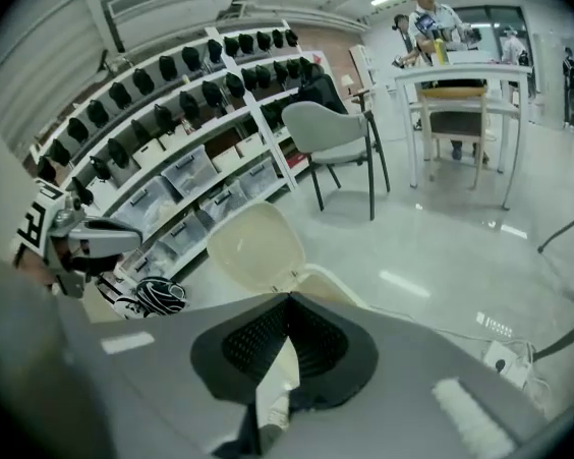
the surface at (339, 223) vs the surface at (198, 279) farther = surface at (198, 279)
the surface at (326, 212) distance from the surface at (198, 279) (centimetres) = 131.3
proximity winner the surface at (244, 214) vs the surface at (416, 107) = surface at (244, 214)
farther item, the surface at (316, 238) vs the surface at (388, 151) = surface at (388, 151)
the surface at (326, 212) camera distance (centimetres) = 120.8
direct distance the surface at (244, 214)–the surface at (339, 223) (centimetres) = 87.3
